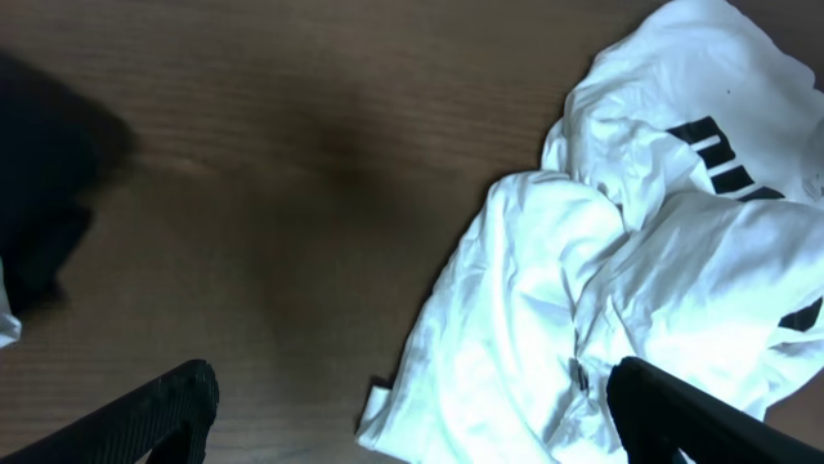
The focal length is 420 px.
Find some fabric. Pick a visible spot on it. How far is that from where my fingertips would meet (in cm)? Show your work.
Where the fingertips would meet: at (410, 381), depth ≈ 9.5 cm
Fabric: at (639, 253), depth ≈ 28.7 cm
Forward = object depth − fingertip depth = 28.7 − 9.5 = 19.2 cm
Right of the fingertips ≈ 15.6 cm
Down from the fingertips ≈ -2.0 cm
Distance = √(forward² + right² + down²) = √(19.2² + 15.6² + (-2.0)²) = 24.8 cm
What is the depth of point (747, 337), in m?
0.253
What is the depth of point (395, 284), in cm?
30.0
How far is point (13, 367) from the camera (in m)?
0.237
